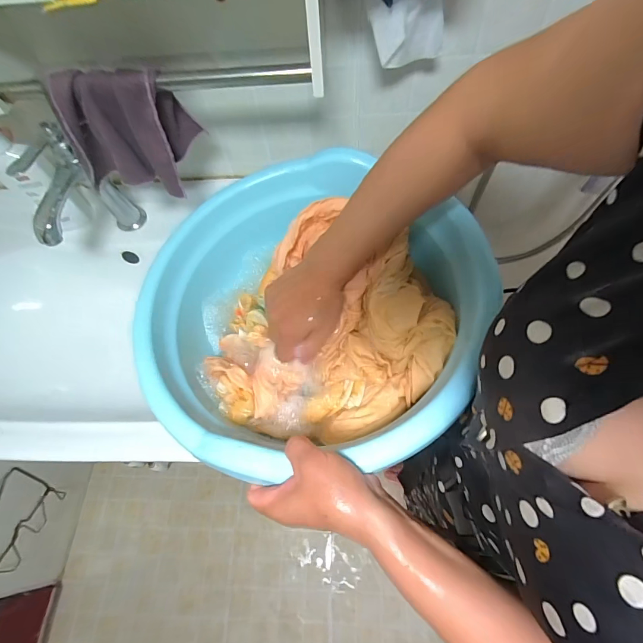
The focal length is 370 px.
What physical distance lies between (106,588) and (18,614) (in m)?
0.235

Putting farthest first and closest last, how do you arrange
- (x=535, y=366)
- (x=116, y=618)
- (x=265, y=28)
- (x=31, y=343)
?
(x=116, y=618) > (x=31, y=343) > (x=265, y=28) > (x=535, y=366)

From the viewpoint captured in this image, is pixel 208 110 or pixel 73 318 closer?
pixel 208 110

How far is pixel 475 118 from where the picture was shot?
26.9 centimetres

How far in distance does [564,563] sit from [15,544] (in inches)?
47.35

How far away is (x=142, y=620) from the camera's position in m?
1.022

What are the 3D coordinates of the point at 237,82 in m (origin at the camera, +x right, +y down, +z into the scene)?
(-0.096, -0.274, 0.419)

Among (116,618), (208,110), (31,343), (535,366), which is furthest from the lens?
(116,618)

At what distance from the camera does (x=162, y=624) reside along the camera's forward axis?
40.00 inches

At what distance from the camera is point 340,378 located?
1.410ft

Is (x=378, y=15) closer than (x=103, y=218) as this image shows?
Yes

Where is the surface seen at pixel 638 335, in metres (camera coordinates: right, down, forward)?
(0.131, 0.006, 0.152)

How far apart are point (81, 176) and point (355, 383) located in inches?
19.76

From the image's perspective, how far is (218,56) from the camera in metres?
0.488

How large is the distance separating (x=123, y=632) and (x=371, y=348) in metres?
1.181

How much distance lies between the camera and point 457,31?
1.473 ft

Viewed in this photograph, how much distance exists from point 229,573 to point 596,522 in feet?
3.888

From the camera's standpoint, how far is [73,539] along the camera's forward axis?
1.104 metres

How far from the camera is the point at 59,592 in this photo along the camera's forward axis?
105.1 cm

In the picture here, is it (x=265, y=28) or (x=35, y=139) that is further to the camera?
(x=35, y=139)

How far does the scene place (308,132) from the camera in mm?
592

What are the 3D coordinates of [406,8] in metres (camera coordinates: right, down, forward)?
(0.093, -0.344, 0.403)

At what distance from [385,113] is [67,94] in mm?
420
